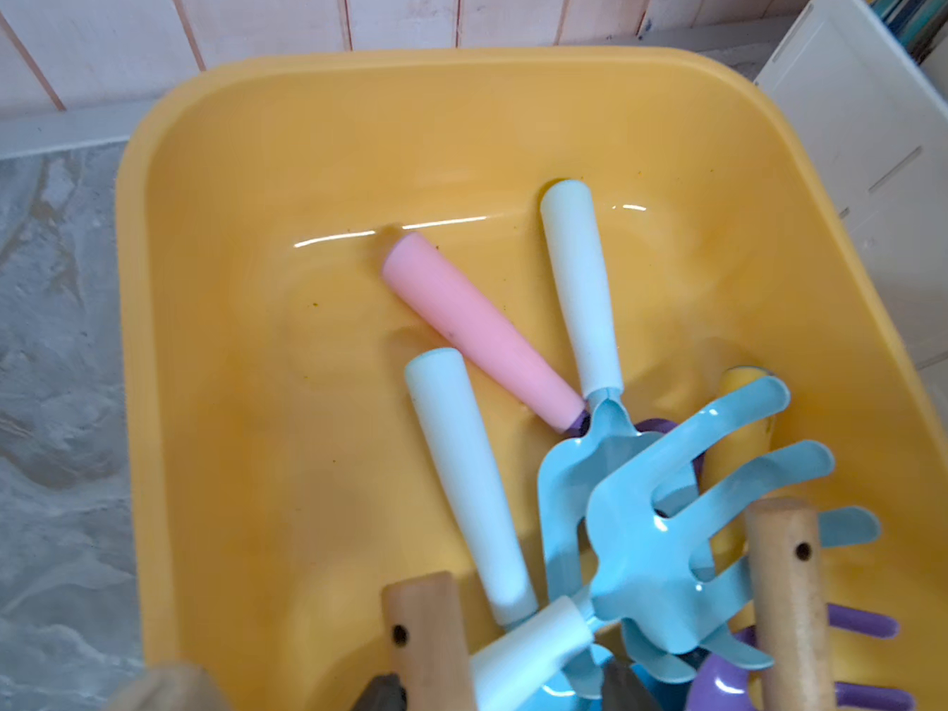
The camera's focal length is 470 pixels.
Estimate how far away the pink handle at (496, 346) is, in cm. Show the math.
Real size ≈ 9.4 cm
Opposite edges: (392, 249), (578, 422)
Apparent size = √((578 - 392)² + (422 - 249)²) = 254 px
Distance from the camera = focal length × real size / apparent size = 470 × 9.4 / 254 = 17.4 cm
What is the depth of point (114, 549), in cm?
17.1
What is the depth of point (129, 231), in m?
0.121
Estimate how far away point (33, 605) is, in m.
0.162
